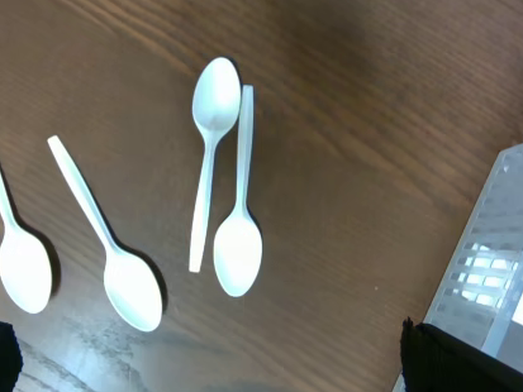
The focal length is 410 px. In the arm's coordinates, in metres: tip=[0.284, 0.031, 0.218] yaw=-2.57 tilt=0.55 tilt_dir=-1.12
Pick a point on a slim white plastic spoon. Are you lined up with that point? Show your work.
Slim white plastic spoon: at (237, 238)
Spot straight below the gripper: (181, 270)
Gap right in the image ≈ 0.042 m
Gap up in the image ≈ 0.026 m
Image right, in the arm's axes = (cos(yaw), sin(yaw)) = (cos(-2.57), sin(-2.57)) = (-0.841, -0.541)
Image up, in the arm's axes = (-sin(yaw), cos(yaw)) = (0.541, -0.841)
Move = gap right × image right + gap up × image up = 0.042 × (-0.841, -0.541) + 0.026 × (0.541, -0.841) = (-0.021, -0.045) m
New position = tip + move = (0.284, 0.031) + (-0.021, -0.045) = (0.263, -0.014) m
Length of the move = √((-0.021)² + (-0.045)²) = 0.050 m
Lined up (within 0.02 m)? 0.050 ≥ 0.02, so no
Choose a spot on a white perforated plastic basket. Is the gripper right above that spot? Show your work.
White perforated plastic basket: at (513, 262)
Spot straight below the gripper: (181, 270)
Gap right in the image ≈ 0.215 m
Gap up in the image ≈ 0.013 m
Image right, in the arm's axes = (cos(yaw), sin(yaw)) = (cos(-2.57), sin(-2.57)) = (-0.841, -0.541)
Image up, in the arm's axes = (-sin(yaw), cos(yaw)) = (0.541, -0.841)
Move = gap right × image right + gap up × image up = 0.215 × (-0.841, -0.541) + 0.013 × (0.541, -0.841) = (-0.174, -0.127) m
New position = tip + move = (0.284, 0.031) + (-0.174, -0.127) = (0.110, -0.096) m
Length of the move = √((-0.174)² + (-0.127)²) = 0.215 m
Lined up (within 0.02 m)? 0.215 ≥ 0.02, so no
